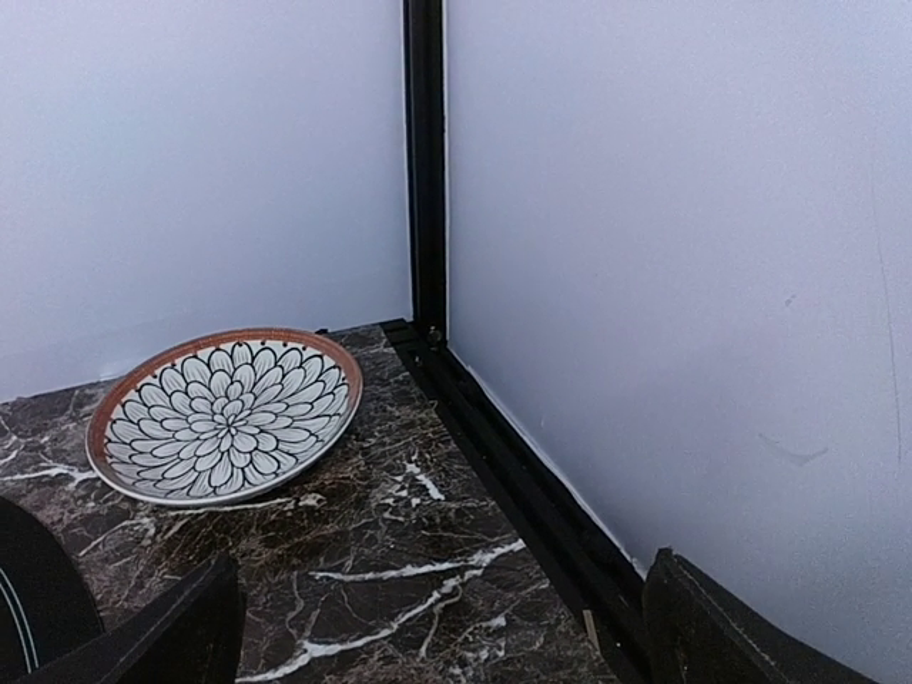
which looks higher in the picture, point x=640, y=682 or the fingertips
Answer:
The fingertips are higher in the picture.
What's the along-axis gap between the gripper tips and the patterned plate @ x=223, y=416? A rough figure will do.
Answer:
Roughly 22 cm ahead of the tips.
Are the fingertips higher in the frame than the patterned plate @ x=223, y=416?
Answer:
No.
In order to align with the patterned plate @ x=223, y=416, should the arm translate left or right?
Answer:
Left, I think.
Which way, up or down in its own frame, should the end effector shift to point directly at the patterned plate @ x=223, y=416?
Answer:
Go down.
